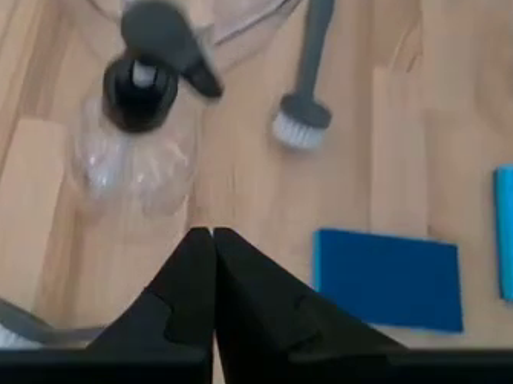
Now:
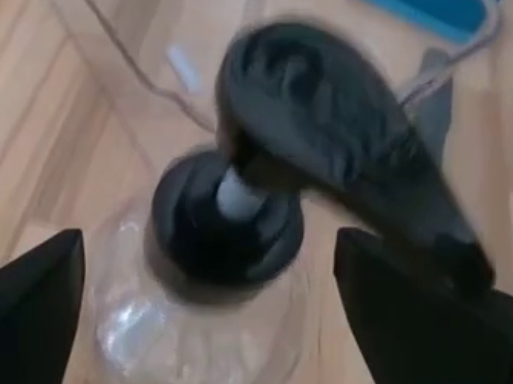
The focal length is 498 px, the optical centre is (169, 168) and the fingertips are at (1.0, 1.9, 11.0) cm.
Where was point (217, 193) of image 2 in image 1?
[132, 73]
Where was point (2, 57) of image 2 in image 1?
out of view
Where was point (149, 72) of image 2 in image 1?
out of view
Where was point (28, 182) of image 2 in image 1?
[15, 87]
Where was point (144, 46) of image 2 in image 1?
out of view
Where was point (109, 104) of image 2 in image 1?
[69, 21]
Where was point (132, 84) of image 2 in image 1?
[83, 6]
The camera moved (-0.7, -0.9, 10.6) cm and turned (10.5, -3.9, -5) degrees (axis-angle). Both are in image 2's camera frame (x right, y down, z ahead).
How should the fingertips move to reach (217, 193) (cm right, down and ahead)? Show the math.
In image 1: (132, 73)
Lens distortion: too large to triangulate
Depth by eye ≈ 9.3 cm
Right of the camera = (x − centre x) × depth ÷ focal length = (217 − 169) × 9.3 ÷ 498 = 0.9 cm
Down from the camera = (y − centre y) × depth ÷ focal length = (193 − 168) × 9.3 ÷ 498 = 0.5 cm
From the fingertips = (right, down, depth) − fingertips = (0.9, 0.5, 9.3) − (1.0, 1.9, 11.0) = (-0.1, -1.4, -1.7) cm
Would closing now pinch that exact spot? no
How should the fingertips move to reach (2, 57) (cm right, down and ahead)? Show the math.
In image 1: out of view, so can't triangulate
Depth by eye ≈ 32.7 cm
Right of the camera = (x − centre x) × depth ÷ focal length = (2 − 169) × 32.7 ÷ 498 = -11.0 cm
Down from the camera = (y − centre y) × depth ÷ focal length = (57 − 168) × 32.7 ÷ 498 = -7.3 cm
From the fingertips = (right, down, depth) − fingertips = (-11.0, -7.3, 32.7) − (1.0, 1.9, 11.0) = (-12.0, -9.2, 21.7) cm
Would closing now pinch that exact spot? no
